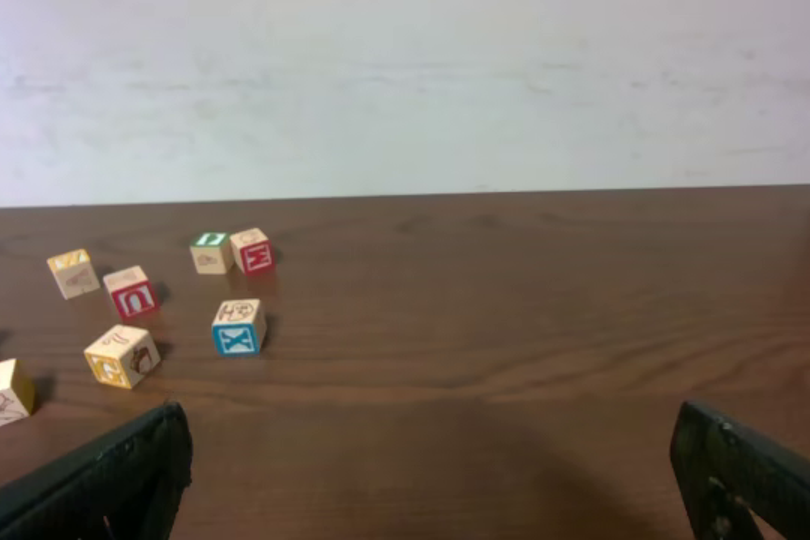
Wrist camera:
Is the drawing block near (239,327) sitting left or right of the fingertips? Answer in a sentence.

To grasp the drawing block near (239,327), the jaws have to slide left.

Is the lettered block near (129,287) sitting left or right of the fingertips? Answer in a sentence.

To grasp the lettered block near (129,287), the jaws have to slide left.

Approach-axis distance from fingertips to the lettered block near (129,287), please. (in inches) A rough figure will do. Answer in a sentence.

The gripper's remaining advance to be level with the lettered block near (129,287) is 11 in.

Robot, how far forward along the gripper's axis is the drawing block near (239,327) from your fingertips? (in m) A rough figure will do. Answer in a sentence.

The along-axis distance from the fingertips to the drawing block near (239,327) works out to 0.23 m.

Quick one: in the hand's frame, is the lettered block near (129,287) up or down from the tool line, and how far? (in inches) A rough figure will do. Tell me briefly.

Move 4 in down.

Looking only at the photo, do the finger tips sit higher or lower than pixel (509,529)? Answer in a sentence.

The finger tips are higher in the photo.

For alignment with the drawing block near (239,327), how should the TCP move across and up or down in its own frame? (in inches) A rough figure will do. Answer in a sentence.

It's 5 in left and 4 in down in the gripper's frame.

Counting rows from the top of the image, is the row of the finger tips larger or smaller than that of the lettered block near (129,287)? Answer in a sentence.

The row number is larger for the finger tips.

